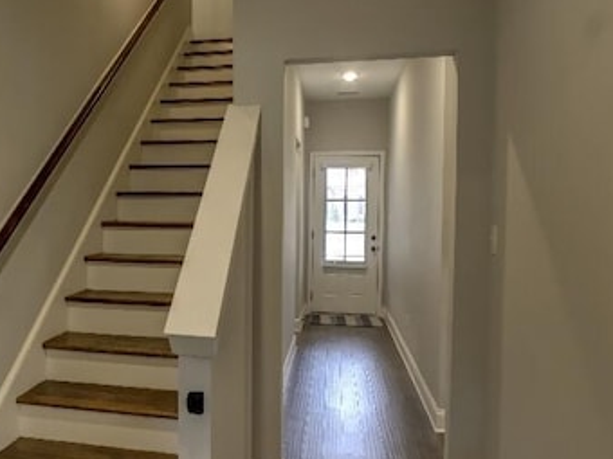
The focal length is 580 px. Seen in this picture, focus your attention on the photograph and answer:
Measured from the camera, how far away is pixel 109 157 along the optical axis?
3.33 meters

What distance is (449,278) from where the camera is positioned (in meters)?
2.76

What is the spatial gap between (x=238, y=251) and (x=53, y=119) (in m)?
1.26

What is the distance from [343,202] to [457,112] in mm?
4770

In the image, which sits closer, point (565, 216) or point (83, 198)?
point (565, 216)

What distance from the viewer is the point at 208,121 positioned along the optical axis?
402 centimetres

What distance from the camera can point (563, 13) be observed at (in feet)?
6.10

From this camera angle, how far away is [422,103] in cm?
465

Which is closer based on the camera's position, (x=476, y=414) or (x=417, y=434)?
(x=476, y=414)

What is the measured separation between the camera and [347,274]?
743cm

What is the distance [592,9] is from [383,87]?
15.9 ft

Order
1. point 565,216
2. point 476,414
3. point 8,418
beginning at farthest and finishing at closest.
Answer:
point 476,414, point 8,418, point 565,216

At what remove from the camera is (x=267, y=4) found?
270 cm

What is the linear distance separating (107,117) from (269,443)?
2046mm

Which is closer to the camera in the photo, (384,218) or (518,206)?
(518,206)

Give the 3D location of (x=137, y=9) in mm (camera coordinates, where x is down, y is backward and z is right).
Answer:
(-1562, -3993, -1204)

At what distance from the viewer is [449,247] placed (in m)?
2.77

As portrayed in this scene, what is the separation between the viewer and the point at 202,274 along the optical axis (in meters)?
1.84

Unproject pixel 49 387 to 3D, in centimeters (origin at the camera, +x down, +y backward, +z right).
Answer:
(70, -237, -112)

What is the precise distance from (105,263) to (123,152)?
912 mm

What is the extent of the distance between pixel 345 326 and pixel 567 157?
5127 millimetres

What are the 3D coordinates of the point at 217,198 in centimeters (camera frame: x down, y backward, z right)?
(-11, -216, -34)

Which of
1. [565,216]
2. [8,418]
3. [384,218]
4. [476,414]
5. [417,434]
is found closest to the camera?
[565,216]
